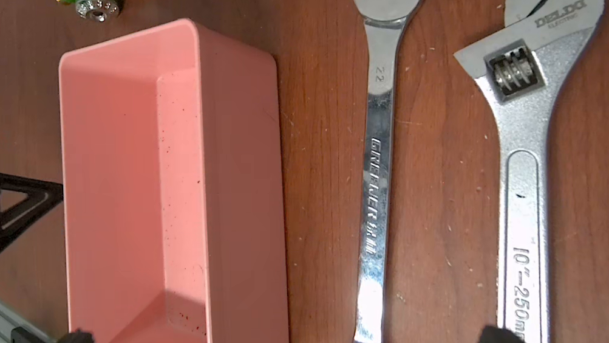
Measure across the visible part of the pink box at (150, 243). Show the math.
Physical span ≈ 16.4 cm
Opposite edges: (66, 247), (283, 238)
Span in the image = √((283 - 66)² + (247 - 238)²) = 217 px
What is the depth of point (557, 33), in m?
0.183
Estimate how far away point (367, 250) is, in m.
0.249
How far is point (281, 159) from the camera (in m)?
0.289
